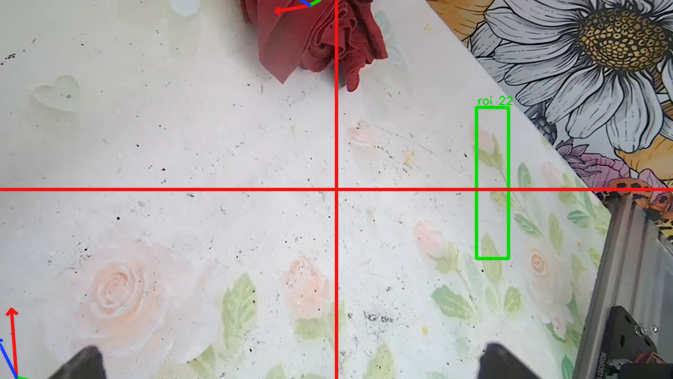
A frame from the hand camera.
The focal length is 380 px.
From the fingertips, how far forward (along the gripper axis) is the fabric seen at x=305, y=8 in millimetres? 328 mm
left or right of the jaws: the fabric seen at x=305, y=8 right
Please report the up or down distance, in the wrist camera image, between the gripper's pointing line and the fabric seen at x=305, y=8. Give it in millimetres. up: 39 mm
